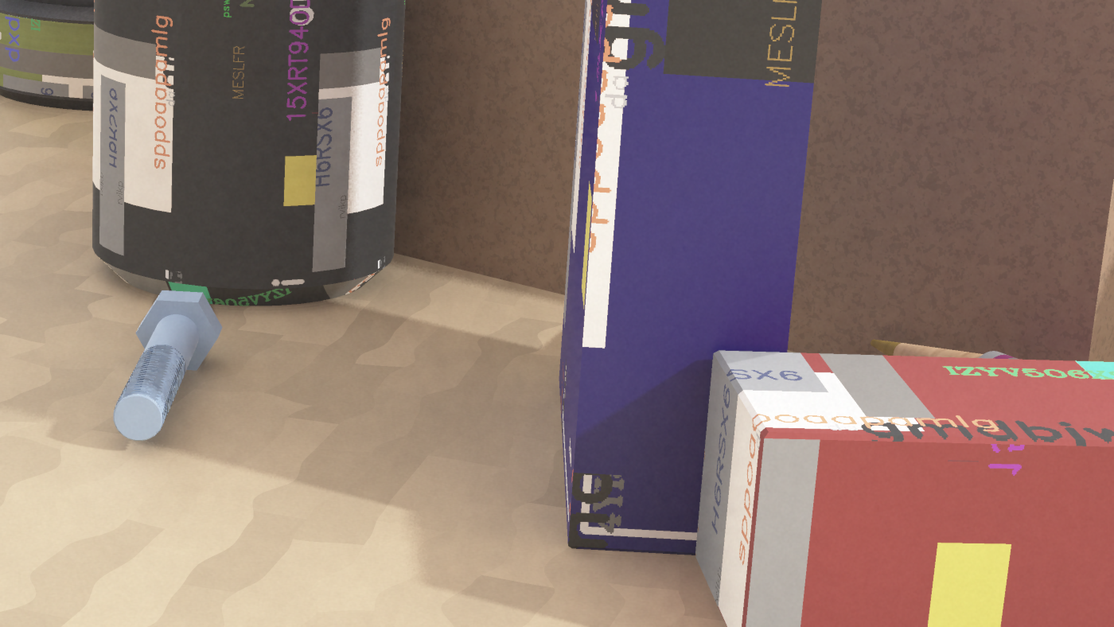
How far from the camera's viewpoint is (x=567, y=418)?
43.7cm

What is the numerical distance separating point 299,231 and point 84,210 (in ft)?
0.367

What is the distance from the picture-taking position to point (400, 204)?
1.939 feet

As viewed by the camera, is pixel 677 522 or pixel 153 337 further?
pixel 153 337

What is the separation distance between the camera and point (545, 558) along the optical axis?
1.305 ft

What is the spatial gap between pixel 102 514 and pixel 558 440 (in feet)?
0.330

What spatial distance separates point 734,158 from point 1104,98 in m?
0.129

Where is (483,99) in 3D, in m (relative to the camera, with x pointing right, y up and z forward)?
(-0.019, 0.055, 0.569)

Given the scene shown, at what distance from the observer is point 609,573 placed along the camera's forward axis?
393 millimetres

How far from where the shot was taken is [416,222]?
58.9 centimetres

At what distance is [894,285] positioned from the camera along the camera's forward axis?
51.3 centimetres

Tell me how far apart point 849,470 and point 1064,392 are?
0.165 ft

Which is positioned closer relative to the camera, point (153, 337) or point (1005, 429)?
point (1005, 429)

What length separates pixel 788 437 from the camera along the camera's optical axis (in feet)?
1.146

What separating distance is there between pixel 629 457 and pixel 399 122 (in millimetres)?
184

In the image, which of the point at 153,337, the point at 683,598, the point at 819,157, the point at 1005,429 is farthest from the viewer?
the point at 819,157

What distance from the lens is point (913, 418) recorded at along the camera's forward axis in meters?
0.360

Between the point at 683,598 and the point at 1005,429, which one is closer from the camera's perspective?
the point at 1005,429

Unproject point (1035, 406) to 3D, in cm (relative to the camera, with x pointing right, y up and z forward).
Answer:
(8.0, -1.6, 37.1)

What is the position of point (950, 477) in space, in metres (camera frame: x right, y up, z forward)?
(0.063, -0.026, 0.354)

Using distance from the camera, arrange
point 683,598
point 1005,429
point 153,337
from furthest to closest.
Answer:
point 153,337 → point 683,598 → point 1005,429

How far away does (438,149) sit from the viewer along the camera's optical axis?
58.0 cm

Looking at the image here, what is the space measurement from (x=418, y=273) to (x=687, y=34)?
0.698 ft
